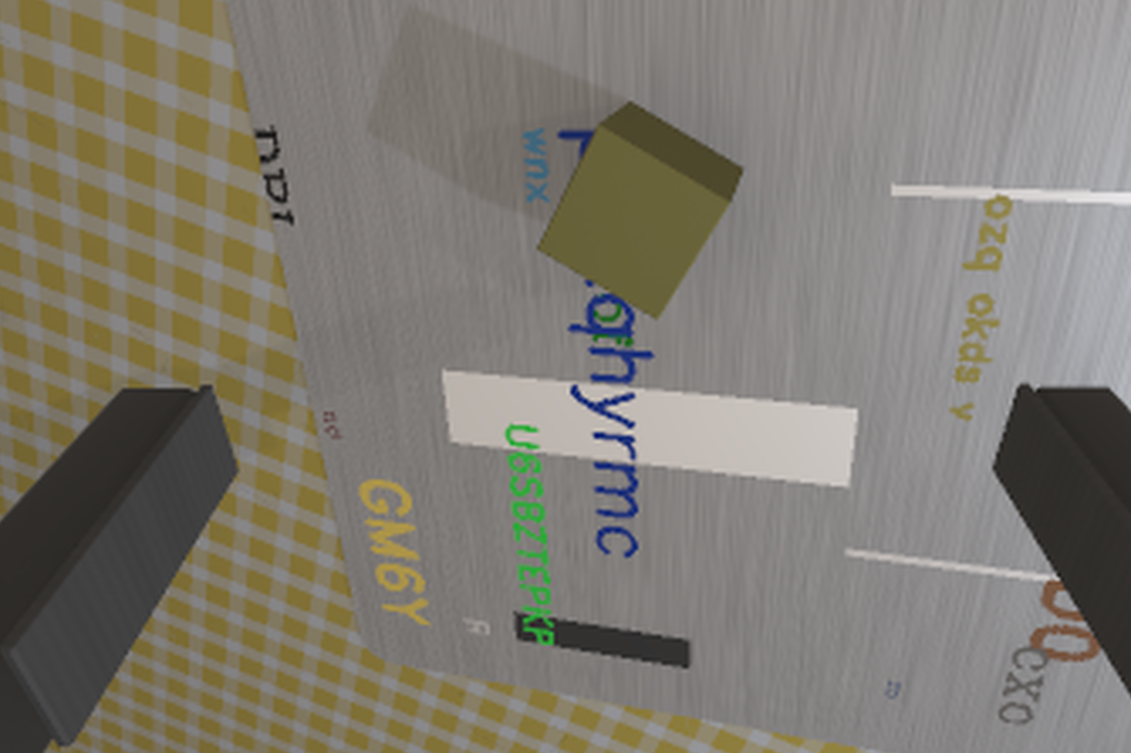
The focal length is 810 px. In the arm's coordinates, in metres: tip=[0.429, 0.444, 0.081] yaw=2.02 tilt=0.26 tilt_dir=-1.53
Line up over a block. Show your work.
Block: pixel (639, 207)
Where the gripper would land: (692, 259)
Gap right in the image: about -0.011 m
Gap up in the image: about 0.011 m
Image right, in the arm's axes = (cos(yaw), sin(yaw)) = (cos(2.02), sin(2.02)) = (-0.434, 0.901)
Image up, in the arm's axes = (-sin(yaw), cos(yaw)) = (-0.901, -0.434)
Move = gap right * image right + gap up * image up = -0.011 * (-0.434, 0.901) + 0.011 * (-0.901, -0.434) = (-0.005, -0.015) m
Goal = tip + move = (0.429, 0.444) + (-0.005, -0.015) = (0.424, 0.429) m
Length of the move = sqrt((-0.005)^2 + (-0.015)^2) = 0.016 m
Lined up to begin with (within 0.02 m)? 0.016 < 0.02, so yes
